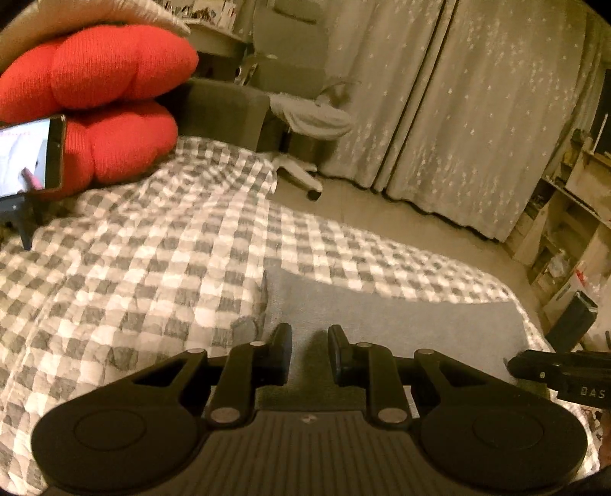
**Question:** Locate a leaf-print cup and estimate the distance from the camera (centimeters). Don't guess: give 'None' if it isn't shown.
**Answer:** None

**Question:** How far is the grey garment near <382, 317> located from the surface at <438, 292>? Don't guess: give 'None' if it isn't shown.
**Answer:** 17 cm

